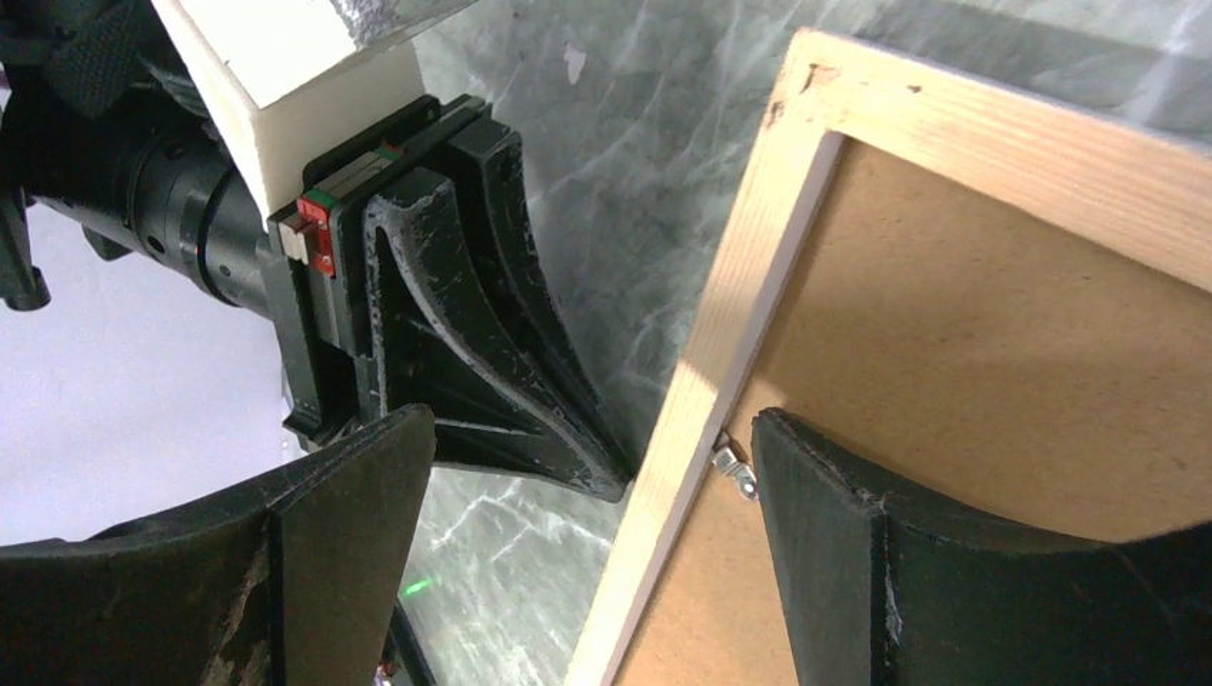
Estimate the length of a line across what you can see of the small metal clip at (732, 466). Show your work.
Real size ≈ 1.8 cm
Edges: (716, 442), (754, 500)
Apparent size = √((754 − 716)² + (500 − 442)²) = 69 px
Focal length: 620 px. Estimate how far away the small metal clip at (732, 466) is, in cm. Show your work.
Depth = focal length × real size ÷ apparent size = 620 × 1.8 ÷ 69 = 16.2 cm
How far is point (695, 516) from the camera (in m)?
0.18
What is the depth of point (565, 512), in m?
0.26
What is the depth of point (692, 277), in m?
0.18
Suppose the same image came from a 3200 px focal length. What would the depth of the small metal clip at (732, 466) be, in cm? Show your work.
Depth = focal length × real size ÷ apparent size = 3200 × 1.8 ÷ 69 = 83.5 cm
